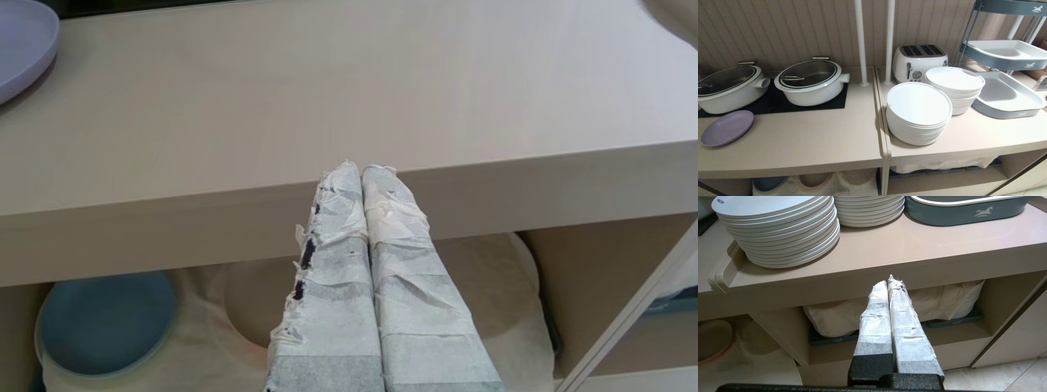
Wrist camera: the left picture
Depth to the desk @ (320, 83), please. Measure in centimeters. 41.3 cm
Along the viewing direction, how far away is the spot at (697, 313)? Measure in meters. 0.799 m
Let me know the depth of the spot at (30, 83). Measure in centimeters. 41.2 cm
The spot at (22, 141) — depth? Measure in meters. 0.370 m
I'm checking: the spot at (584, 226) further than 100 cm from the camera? nope
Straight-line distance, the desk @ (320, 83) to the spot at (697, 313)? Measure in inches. 29.3 in
